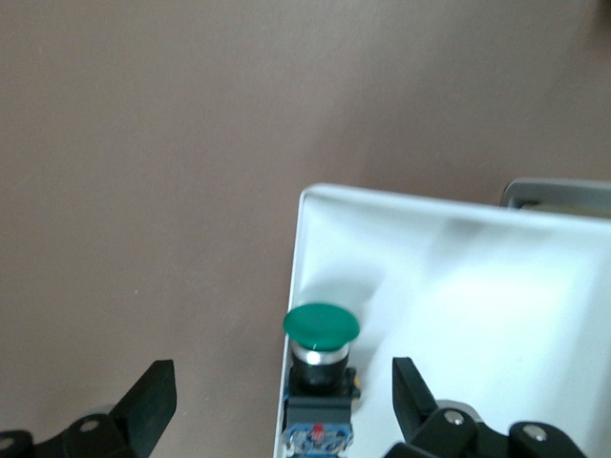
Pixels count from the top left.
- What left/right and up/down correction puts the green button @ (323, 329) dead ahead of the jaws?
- 1.9 cm to the right and 0.4 cm up.
